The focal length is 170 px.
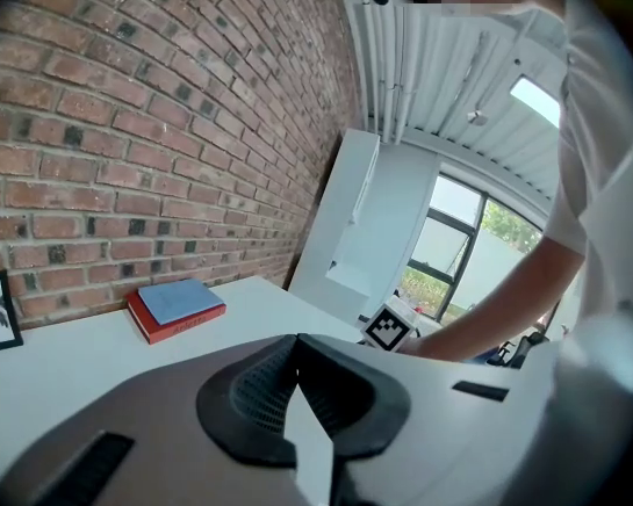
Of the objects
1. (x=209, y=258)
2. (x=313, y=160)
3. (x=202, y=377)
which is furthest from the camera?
(x=313, y=160)

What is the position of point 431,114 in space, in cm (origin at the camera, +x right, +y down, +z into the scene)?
(150.8, -175.6, 170.9)

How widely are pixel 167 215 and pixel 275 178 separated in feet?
1.713

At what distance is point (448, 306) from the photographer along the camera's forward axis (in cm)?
263.1

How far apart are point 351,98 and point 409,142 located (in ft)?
4.779

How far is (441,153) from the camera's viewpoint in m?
2.121

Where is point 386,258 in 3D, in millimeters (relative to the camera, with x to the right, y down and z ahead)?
(994, 73, 2440)

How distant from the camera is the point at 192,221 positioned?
0.459 m

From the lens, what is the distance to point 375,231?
7.949 ft

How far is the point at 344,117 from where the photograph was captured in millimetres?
1249

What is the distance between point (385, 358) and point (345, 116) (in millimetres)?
1695

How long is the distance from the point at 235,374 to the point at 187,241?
1.835 ft

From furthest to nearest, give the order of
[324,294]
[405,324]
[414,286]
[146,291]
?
[414,286], [324,294], [146,291], [405,324]

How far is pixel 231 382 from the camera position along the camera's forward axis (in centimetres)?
5.6

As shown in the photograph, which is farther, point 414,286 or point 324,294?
point 414,286

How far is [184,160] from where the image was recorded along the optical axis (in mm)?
356

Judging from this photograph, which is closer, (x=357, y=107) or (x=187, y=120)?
(x=187, y=120)

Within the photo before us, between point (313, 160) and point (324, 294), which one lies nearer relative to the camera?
point (313, 160)

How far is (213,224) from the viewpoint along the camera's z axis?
1.788ft

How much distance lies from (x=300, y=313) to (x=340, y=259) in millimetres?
1579

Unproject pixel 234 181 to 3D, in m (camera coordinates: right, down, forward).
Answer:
(-0.288, -0.256, 0.556)

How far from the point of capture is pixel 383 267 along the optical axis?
245.8 centimetres

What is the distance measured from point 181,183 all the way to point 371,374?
1.816 ft
